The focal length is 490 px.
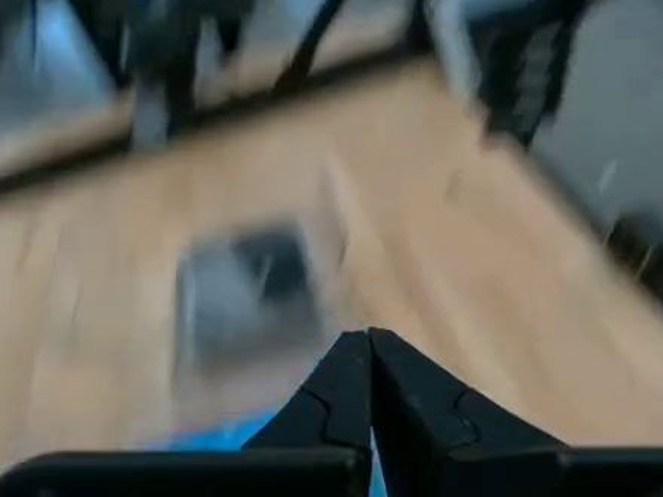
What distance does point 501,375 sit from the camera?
0.390 metres

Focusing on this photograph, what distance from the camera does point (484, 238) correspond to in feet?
1.571

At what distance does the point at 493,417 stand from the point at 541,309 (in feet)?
1.276

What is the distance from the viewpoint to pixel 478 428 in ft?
0.206

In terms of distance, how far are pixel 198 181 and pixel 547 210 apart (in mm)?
404

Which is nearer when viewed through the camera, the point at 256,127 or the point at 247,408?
the point at 247,408

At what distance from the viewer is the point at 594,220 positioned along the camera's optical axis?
46.9 centimetres

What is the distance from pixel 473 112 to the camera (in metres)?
0.601

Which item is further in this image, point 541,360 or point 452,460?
point 541,360

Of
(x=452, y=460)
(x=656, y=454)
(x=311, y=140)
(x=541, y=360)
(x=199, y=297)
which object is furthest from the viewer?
(x=311, y=140)

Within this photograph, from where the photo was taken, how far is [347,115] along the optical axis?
641 millimetres

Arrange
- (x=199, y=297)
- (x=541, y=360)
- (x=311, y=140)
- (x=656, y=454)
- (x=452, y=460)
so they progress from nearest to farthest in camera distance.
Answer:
(x=656, y=454) < (x=452, y=460) < (x=541, y=360) < (x=199, y=297) < (x=311, y=140)

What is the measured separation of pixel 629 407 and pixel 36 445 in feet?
1.602

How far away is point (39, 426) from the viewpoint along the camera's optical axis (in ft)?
1.412

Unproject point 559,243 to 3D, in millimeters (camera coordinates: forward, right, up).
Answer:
(460, 212, 5)

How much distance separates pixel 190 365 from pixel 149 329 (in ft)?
0.216

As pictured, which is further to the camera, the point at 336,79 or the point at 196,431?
the point at 336,79

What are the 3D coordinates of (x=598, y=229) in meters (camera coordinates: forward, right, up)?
(0.462, 0.250, 0.017)

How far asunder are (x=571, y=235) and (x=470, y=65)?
29.7cm

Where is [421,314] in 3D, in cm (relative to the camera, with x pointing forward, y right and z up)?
(43.8, 8.0, -5.9)

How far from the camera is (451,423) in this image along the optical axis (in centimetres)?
6.4

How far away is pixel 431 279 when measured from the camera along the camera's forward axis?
46.0 cm

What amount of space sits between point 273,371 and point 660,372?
1.003 feet
